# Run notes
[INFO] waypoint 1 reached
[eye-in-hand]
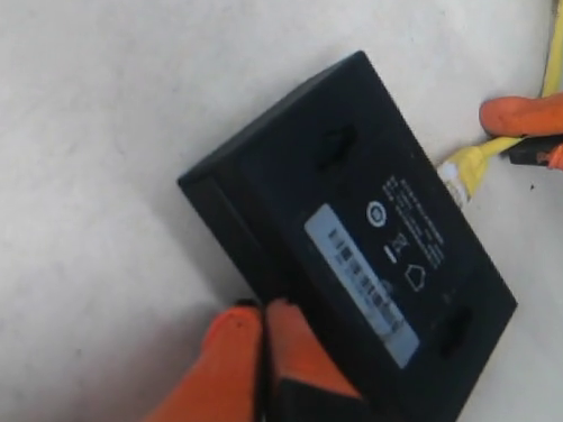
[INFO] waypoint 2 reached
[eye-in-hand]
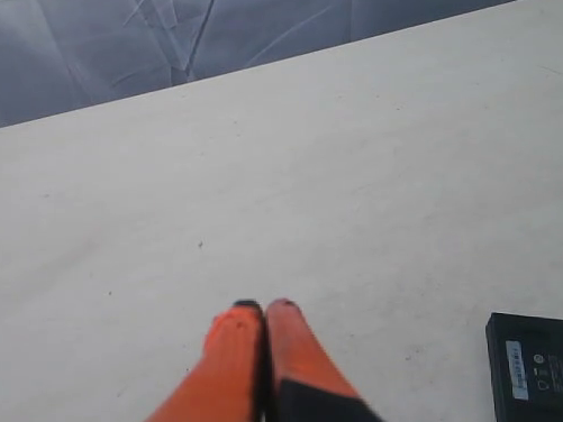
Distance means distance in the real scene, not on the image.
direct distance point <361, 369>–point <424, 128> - 27 centimeters
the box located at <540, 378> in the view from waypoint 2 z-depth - 37 centimeters
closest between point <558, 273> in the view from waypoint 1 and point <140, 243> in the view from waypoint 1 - Point <140, 243> in the view from waypoint 1
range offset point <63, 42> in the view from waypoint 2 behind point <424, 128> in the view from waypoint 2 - 12 centimeters
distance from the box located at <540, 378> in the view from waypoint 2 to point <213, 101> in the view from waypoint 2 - 41 centimeters
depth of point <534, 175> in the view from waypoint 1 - 21 centimeters
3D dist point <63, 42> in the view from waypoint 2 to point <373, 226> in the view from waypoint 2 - 46 centimeters
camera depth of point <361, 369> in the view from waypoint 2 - 40 centimeters
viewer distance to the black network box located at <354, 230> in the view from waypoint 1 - 11 centimeters
